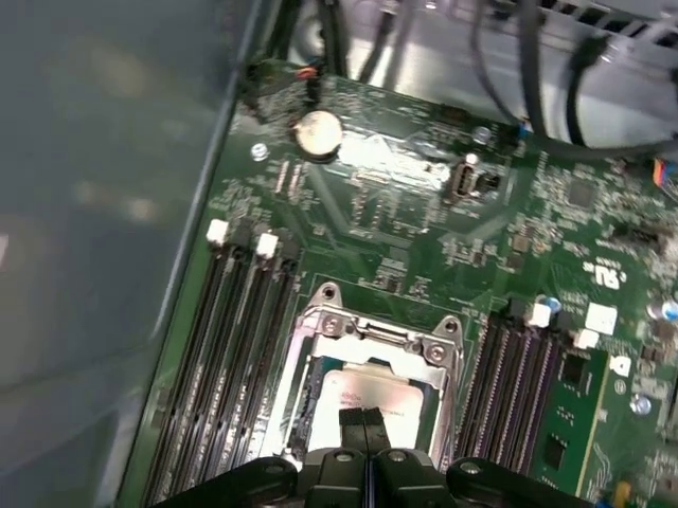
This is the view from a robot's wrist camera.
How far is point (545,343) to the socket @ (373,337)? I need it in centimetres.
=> Roughly 7.5cm
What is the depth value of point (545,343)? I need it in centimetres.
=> Roughly 18.1cm
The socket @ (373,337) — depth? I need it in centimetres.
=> Roughly 17.9cm
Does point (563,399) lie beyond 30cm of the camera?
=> No
